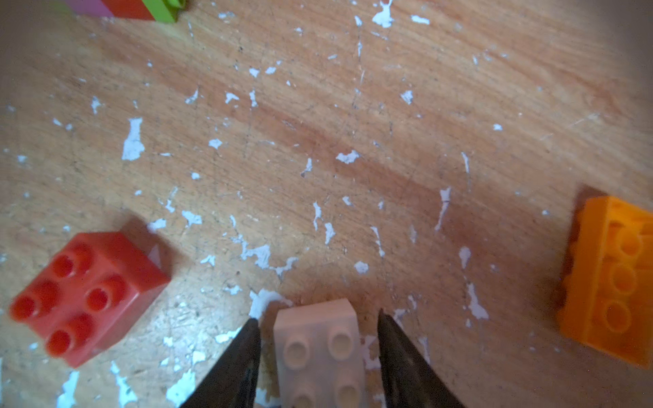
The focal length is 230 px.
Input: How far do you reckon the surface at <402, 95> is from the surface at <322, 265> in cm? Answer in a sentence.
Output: The actual distance between the surface at <402, 95> and the surface at <322, 265> is close to 9.3 centimeters.
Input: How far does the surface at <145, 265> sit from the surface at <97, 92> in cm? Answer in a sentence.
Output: Going straight from the surface at <97, 92> to the surface at <145, 265> covers 8.7 centimeters.
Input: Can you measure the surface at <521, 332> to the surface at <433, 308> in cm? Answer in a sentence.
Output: The distance of the surface at <521, 332> from the surface at <433, 308> is about 4.6 centimeters.
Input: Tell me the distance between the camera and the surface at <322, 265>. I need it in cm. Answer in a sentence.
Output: Relative to the camera, the surface at <322, 265> sits at a depth of 11.3 centimeters.
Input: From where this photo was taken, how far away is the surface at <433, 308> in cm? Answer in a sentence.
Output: The surface at <433, 308> lies at roughly 11.3 centimeters from the camera.
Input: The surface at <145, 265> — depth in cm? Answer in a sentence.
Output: From the lens, the surface at <145, 265> is about 9.9 centimeters away.
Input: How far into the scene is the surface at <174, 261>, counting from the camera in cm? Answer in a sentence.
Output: From where the picture was taken, the surface at <174, 261> is about 10.9 centimeters away.
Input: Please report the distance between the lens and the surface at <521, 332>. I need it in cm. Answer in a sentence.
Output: From the viewpoint of this photo, the surface at <521, 332> is 11.4 centimeters away.
